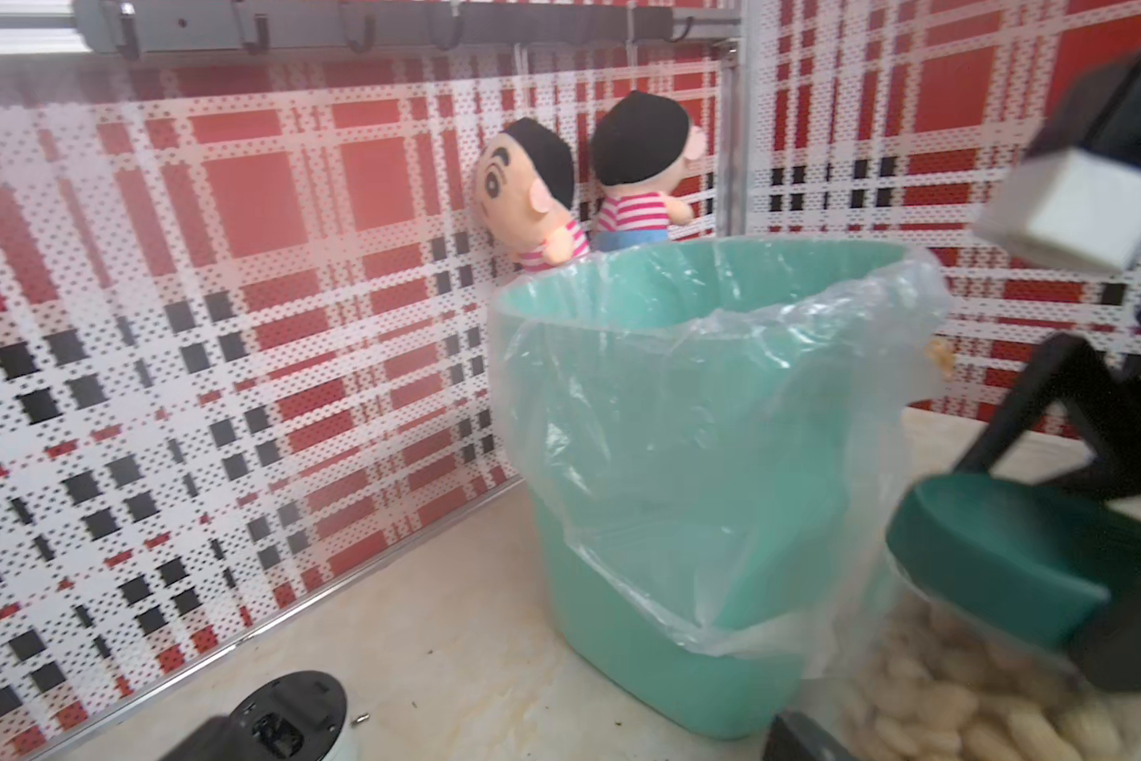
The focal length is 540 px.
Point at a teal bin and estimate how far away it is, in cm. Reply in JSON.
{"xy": [709, 376], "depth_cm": 22.8}
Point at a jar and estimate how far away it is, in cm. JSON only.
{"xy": [955, 697], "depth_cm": 18.9}
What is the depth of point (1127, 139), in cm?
13.9
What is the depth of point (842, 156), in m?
0.719
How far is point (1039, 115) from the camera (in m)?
0.566
